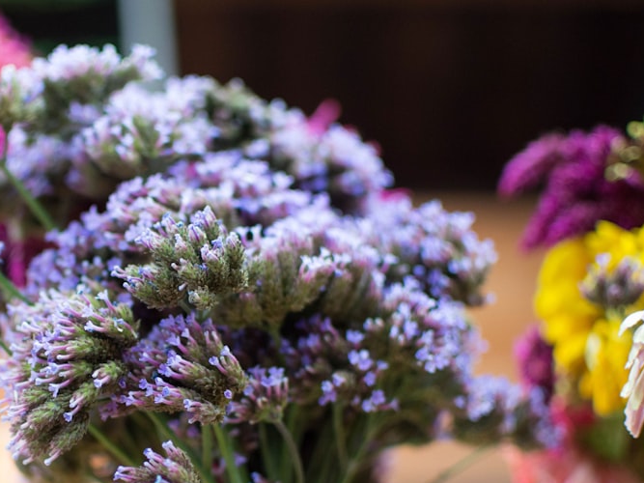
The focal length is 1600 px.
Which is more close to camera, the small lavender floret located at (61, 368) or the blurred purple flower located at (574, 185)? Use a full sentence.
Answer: Between the small lavender floret located at (61, 368) and the blurred purple flower located at (574, 185), the one closer to the camera is the small lavender floret.
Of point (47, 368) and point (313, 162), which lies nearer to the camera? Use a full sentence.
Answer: Of point (47, 368) and point (313, 162), nearest the camera position is point (47, 368).
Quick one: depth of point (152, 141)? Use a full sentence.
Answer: In camera coordinates, point (152, 141) has a depth of 50 cm.
